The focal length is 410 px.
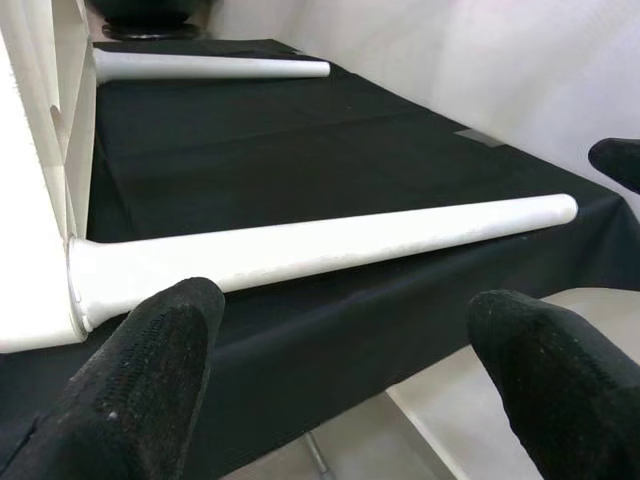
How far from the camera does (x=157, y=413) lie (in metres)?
0.065

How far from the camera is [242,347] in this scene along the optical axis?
0.231 m

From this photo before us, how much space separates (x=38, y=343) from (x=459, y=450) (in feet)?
2.724

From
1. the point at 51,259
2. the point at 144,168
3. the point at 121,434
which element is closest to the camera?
the point at 121,434

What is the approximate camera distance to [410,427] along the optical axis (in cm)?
89.2

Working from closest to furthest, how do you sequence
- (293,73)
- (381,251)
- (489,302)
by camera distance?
(489,302) < (381,251) < (293,73)

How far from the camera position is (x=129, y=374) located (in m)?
0.062

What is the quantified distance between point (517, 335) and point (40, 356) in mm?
208

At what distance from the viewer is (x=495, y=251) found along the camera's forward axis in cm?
33.8

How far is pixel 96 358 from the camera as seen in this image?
6.7cm

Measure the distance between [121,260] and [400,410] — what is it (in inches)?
33.72

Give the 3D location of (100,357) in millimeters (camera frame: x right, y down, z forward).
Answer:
(-37, 19, 67)

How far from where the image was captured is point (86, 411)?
0.188 feet

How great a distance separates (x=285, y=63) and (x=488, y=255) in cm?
58.4

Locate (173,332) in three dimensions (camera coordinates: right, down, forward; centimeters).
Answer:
(-2.8, 1.7, 7.5)

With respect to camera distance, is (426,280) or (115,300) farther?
(426,280)

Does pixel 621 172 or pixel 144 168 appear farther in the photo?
pixel 144 168

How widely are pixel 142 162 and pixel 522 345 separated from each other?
428mm

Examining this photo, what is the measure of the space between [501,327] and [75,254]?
18.7 cm

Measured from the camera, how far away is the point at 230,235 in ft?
0.785

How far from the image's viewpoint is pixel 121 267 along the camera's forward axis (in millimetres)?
200

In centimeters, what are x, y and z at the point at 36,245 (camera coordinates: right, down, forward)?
(-12.6, 0.3, 17.7)
